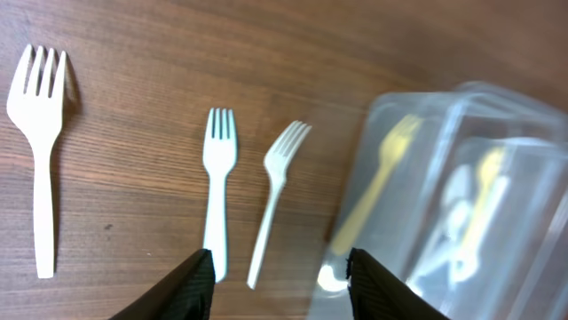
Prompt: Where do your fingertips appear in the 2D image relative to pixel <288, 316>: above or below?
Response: above

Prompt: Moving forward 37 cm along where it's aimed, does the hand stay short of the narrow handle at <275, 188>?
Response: no

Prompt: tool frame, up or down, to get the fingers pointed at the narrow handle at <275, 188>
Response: down

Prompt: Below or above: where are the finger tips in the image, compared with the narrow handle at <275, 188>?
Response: below

